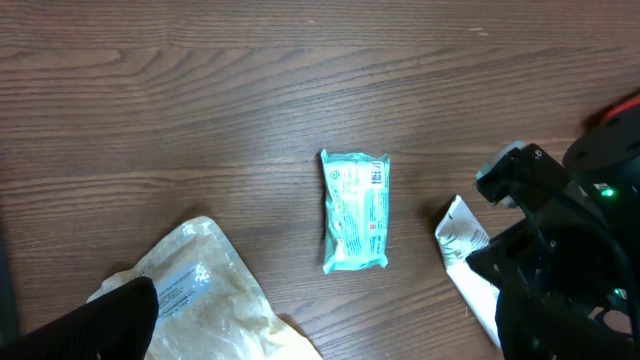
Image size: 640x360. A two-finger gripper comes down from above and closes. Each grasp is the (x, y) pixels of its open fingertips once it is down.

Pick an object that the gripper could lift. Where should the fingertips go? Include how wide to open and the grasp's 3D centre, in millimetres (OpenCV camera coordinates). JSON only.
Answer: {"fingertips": [[314, 209], [390, 211]], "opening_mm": 90, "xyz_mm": [35, 34, 368]}

